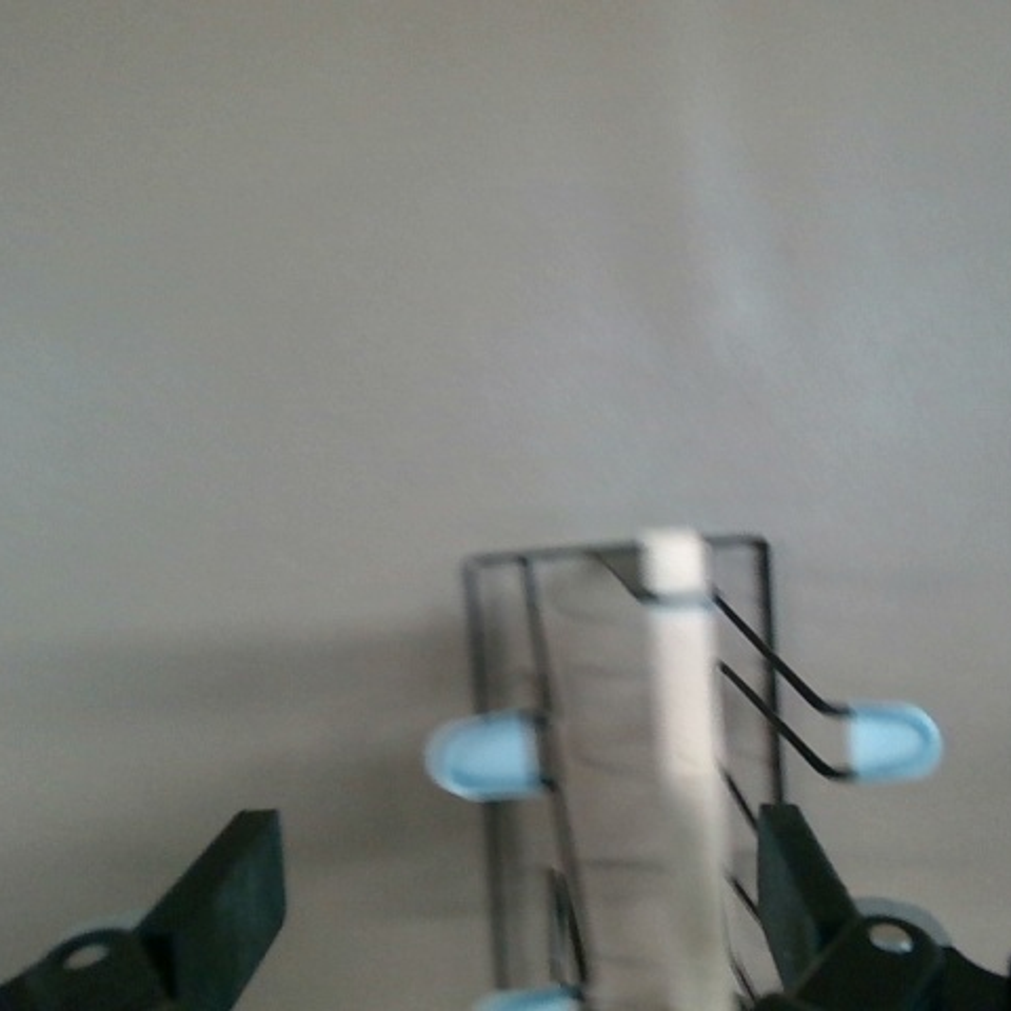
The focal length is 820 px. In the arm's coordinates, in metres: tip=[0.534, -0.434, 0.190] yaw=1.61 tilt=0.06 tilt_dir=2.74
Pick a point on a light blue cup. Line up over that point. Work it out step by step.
Light blue cup: at (481, 759)
Going straight down, the gripper lands at: (542, 640)
Offset right in the picture ≈ -0.019 m
Offset up in the picture ≈ -0.022 m
Picture right, in the arm's axes = (cos(yaw), sin(yaw)) = (cos(1.61), sin(1.61)) = (-0.039, 0.999)
Picture up, in the arm's axes = (-sin(yaw), cos(yaw)) = (-0.999, -0.039)
Move = offset right × picture right + offset up × picture up = -0.019 × (-0.039, 0.999) + (-0.022) × (-0.999, -0.039) = (0.023, -0.018) m
New position = tip + move = (0.534, -0.434) + (0.023, -0.018) = (0.557, -0.452) m
Length of the move = √(0.023² + (-0.018)²) = 0.029 m
Lined up already (within 0.02 m)? 0.029 ≥ 0.02, so no
